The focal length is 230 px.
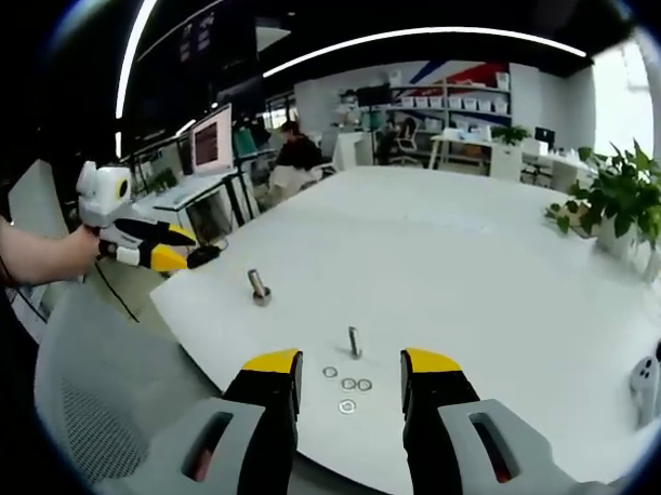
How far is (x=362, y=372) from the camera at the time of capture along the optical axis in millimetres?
266

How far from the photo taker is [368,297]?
0.38 m

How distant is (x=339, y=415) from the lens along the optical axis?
0.713 feet

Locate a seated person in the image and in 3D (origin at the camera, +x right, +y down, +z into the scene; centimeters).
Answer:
[295, 155], at (-39.6, -103.9, 240.9)

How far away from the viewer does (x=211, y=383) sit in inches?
10.55

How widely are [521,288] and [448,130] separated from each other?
3.18 meters

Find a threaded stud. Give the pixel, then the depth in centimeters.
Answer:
(354, 340), 27.0 centimeters

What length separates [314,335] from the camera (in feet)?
1.09

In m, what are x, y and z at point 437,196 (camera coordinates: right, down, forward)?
(0.379, -0.185, 0.737)

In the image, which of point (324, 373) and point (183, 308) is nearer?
point (324, 373)

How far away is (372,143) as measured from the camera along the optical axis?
3857mm

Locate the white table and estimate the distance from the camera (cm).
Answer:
(455,263), 41.7 cm

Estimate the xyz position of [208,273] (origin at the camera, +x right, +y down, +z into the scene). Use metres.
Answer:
(-0.319, 0.068, 0.534)

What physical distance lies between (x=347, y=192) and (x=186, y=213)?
1.86 metres

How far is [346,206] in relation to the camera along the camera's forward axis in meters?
0.76

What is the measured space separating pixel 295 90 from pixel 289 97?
0.959 ft

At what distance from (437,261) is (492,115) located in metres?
5.08

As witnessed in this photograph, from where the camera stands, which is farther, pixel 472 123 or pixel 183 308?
pixel 472 123

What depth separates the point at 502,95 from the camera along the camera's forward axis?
2897mm

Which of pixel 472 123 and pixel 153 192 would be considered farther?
pixel 472 123
